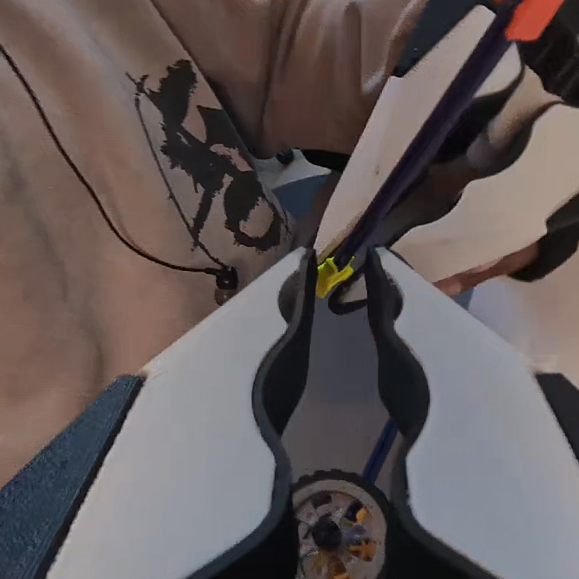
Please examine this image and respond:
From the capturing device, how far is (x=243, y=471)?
78 mm

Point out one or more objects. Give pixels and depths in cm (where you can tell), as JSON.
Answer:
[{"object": "blue rod", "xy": [432, 134], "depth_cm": 13.2}, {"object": "yellow connector", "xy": [330, 274]}, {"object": "small wheel", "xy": [335, 551], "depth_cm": 18.9}]

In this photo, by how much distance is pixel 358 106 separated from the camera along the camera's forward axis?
14.97 inches

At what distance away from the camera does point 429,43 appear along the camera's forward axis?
0.180 metres

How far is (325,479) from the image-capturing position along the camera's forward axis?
20.3 cm

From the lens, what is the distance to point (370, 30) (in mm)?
350
